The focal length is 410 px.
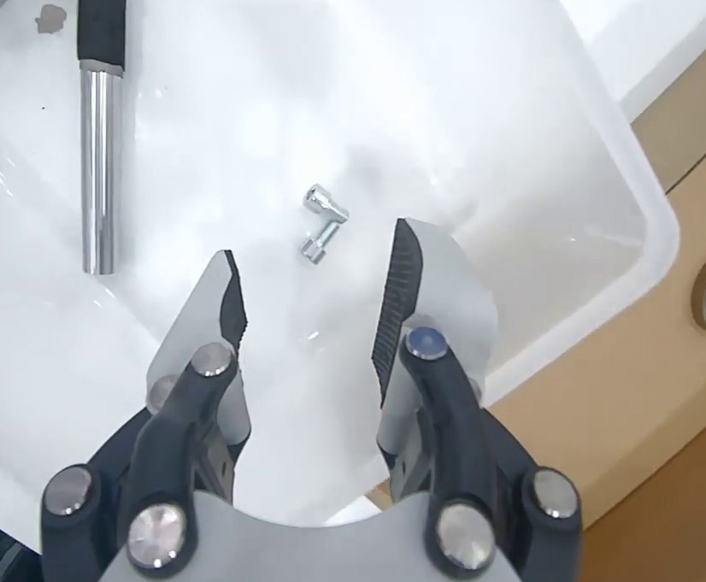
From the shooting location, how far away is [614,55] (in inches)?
7.31

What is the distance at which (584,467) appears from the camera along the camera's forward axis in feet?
0.898

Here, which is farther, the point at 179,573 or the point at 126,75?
the point at 126,75

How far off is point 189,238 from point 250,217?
3.2cm

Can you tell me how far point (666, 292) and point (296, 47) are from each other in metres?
0.239

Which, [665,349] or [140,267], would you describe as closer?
[140,267]

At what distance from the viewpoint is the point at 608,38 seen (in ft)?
0.600

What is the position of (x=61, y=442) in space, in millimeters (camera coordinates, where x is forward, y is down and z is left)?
(226, 83, 157)

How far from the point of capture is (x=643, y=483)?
283mm

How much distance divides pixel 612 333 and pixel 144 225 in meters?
0.258

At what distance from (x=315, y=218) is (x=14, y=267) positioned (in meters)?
0.150

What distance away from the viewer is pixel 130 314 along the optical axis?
8.12 inches

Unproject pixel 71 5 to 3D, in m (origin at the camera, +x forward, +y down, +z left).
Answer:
(0.153, -0.123, 0.123)

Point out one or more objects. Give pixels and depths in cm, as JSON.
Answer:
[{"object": "small bright L-shaped fitting", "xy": [328, 208], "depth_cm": 19.7}, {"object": "slim chrome rod", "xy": [99, 126], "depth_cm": 16.1}]

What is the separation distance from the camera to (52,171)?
0.583 feet

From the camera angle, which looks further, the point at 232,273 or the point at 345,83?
the point at 345,83

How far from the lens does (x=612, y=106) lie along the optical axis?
194 mm

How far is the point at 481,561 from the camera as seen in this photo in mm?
59
